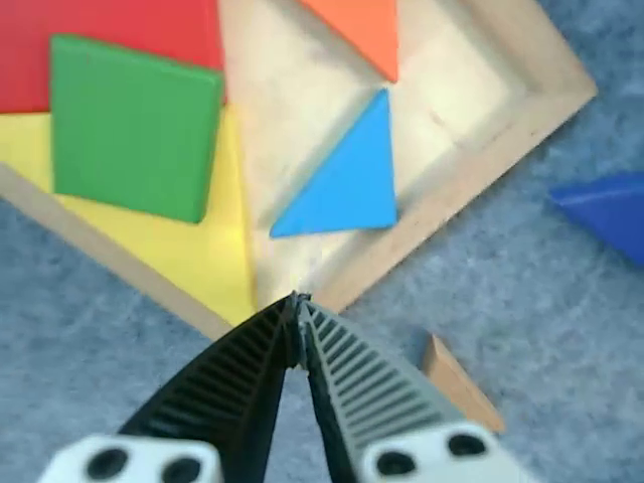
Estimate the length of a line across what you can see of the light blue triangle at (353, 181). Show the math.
Real size: about 2.3 cm
Edge pixels: (325, 159), (396, 216)
Size in pixels = sqrt((396 - 325)^2 + (216 - 159)^2) = 91 px
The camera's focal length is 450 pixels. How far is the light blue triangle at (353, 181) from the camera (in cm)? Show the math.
Distance = focal length * real size / size in pixels = 450 * 2.3 / 91 = 11.4 cm
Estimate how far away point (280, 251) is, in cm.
13.0
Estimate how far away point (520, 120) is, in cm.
10.7
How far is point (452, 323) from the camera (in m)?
0.143
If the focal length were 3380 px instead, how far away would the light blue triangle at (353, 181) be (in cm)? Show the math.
Distance = focal length * real size / size in pixels = 3380 * 2.3 / 91 = 85.4 cm
